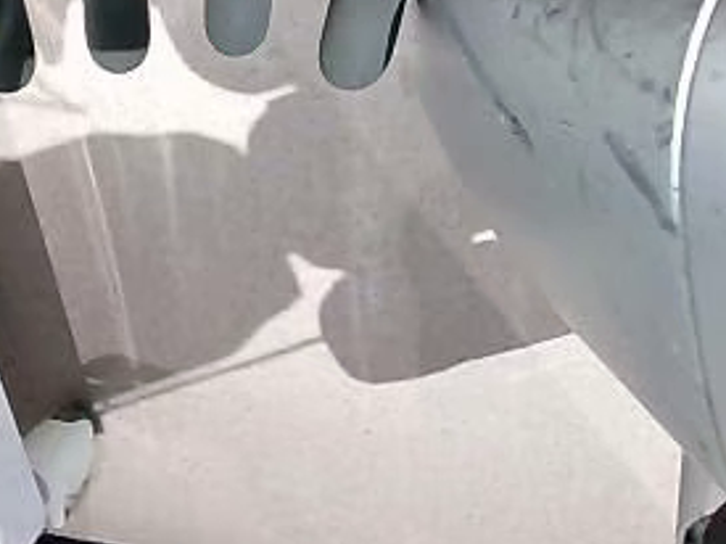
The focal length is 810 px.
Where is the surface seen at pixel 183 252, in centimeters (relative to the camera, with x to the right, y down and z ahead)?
(-17.6, -1.8, 79.0)

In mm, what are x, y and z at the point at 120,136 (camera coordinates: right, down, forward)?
(-227, -128, 737)

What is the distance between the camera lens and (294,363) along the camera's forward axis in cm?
83.4

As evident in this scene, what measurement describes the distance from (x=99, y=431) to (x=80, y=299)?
176mm

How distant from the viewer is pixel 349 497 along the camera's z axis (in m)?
0.904

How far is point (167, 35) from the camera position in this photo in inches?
27.08

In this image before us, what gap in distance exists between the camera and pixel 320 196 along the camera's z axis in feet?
2.443

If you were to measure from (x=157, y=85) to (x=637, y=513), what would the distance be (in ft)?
2.006

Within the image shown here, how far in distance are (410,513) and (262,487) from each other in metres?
0.160

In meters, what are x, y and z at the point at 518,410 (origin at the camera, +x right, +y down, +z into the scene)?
(0.143, 0.131, 0.825)

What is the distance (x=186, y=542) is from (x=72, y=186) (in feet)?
1.526

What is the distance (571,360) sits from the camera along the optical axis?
0.792 metres

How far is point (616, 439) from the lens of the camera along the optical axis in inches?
32.50

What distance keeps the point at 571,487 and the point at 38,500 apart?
52.5 cm

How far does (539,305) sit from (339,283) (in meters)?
0.177

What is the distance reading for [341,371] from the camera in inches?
32.67

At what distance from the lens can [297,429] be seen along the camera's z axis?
0.872m

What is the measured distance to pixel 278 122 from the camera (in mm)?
715
